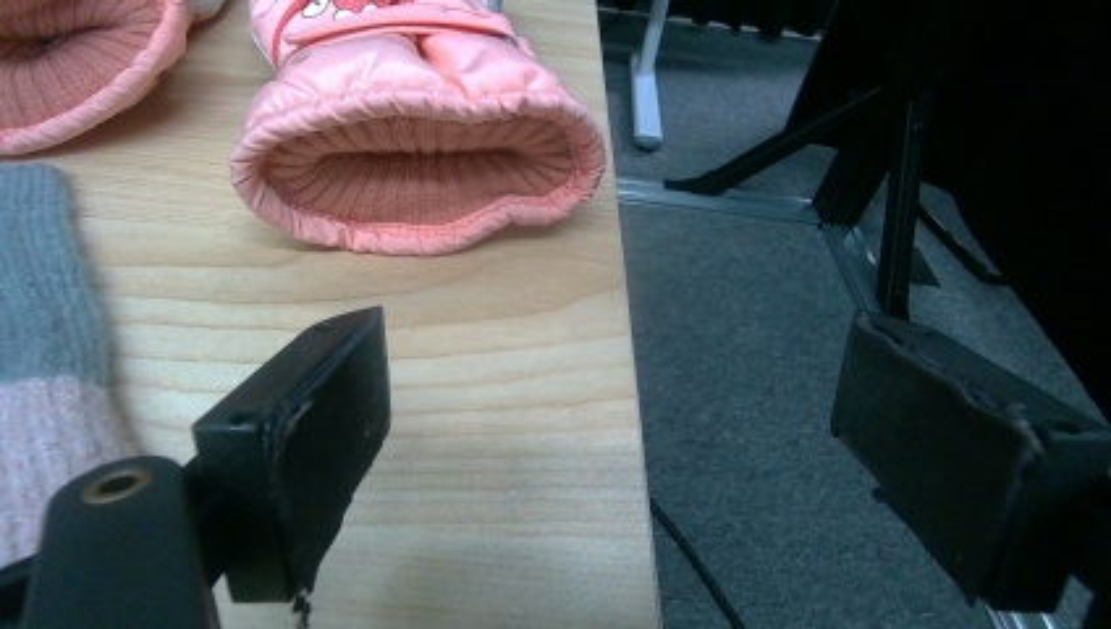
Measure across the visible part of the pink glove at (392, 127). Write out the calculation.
Physical span: about 8.9 cm
Opposite edges: (244, 127), (596, 127)
Apparent span = 596 - 244 = 352 px
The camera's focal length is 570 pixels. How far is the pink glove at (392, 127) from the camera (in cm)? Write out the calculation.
Distance = focal length * physical span / apparent span = 570 * 8.9 / 352 = 14.4 cm
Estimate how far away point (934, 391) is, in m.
0.07
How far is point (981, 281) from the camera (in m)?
1.19
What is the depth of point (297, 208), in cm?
15.7
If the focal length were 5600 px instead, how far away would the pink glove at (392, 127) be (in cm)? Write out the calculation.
Distance = focal length * physical span / apparent span = 5600 * 8.9 / 352 = 141.6 cm
